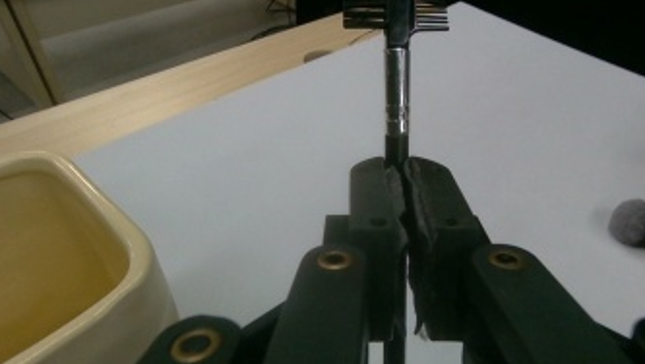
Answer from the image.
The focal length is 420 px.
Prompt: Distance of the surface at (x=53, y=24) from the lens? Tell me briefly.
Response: Roughly 4.2 ft from the viewpoint.

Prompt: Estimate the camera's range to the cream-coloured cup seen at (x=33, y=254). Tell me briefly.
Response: 0.6 ft or so.

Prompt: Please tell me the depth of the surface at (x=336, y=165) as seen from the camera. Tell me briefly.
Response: 1.1 ft from the camera.

